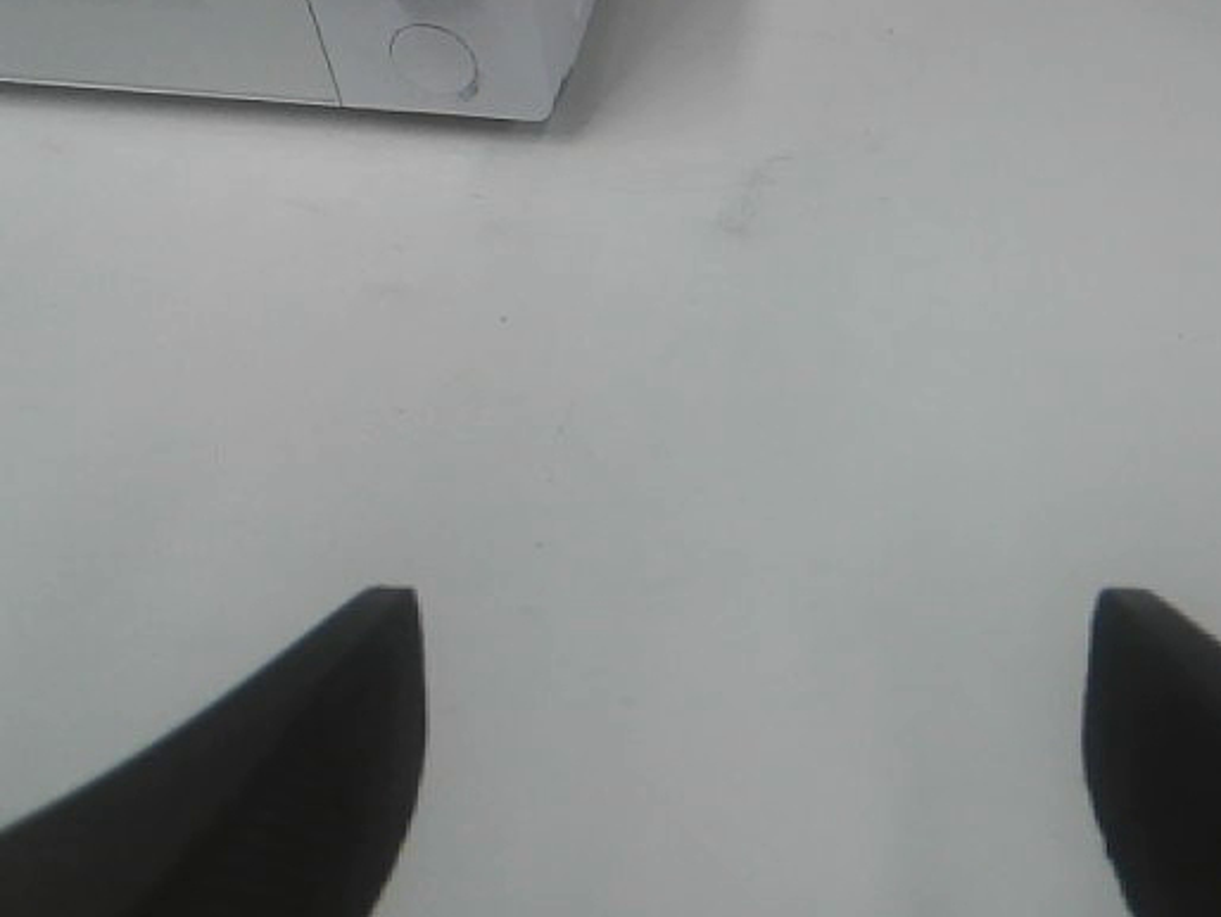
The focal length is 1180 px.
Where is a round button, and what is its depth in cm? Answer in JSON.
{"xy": [431, 55], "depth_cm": 49.7}
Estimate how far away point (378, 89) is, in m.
0.51
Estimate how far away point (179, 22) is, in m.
0.50
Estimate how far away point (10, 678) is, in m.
0.37
